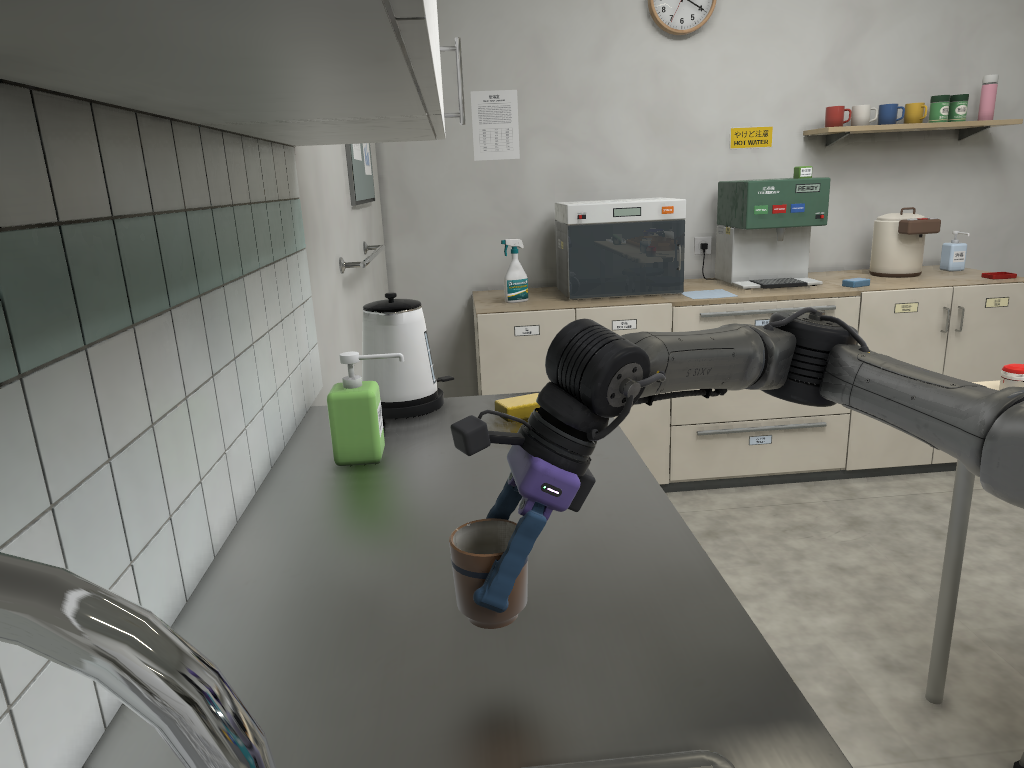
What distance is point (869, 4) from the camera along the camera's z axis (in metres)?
3.25

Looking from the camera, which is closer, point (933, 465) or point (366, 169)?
point (366, 169)

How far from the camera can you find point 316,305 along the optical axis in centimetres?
168.9

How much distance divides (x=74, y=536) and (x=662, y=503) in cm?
71.4

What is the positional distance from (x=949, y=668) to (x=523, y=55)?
2.81 metres

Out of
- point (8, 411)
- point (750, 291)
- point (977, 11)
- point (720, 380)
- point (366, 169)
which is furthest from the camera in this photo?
point (977, 11)

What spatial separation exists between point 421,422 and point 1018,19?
11.890 feet

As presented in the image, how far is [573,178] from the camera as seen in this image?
3.35 m

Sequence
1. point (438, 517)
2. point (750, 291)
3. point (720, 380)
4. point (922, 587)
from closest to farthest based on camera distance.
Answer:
1. point (720, 380)
2. point (438, 517)
3. point (922, 587)
4. point (750, 291)

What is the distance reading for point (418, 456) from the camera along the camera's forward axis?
1231mm

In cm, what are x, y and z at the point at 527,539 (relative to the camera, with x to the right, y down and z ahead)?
(1.3, 13.2, 60.5)

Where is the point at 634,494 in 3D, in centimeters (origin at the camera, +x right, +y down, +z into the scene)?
(17.9, 16.2, 104.7)

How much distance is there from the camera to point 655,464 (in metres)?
3.10

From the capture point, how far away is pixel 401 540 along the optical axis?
3.095 feet

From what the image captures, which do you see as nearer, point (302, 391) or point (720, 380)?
point (720, 380)

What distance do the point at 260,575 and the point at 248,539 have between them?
0.350ft

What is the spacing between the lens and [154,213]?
80.6 centimetres

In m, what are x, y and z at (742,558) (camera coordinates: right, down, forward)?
(0.838, 0.634, 2.600)

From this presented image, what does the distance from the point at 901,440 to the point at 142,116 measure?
324.2cm

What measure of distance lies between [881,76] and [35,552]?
381.8 centimetres

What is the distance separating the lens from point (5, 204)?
53.6cm

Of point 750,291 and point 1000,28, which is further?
point 1000,28

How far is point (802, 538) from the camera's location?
2720 millimetres
